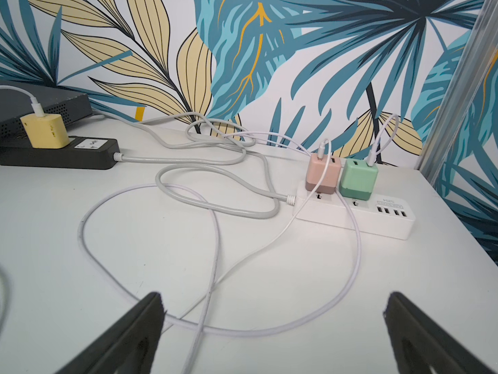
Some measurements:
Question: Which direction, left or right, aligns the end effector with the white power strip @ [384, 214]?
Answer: Right.

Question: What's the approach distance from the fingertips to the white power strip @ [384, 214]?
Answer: 18.7 cm.

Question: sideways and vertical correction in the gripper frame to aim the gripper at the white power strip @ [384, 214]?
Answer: Right: 14.4 cm / down: 9.3 cm.

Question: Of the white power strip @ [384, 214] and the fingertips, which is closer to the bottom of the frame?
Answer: The fingertips.

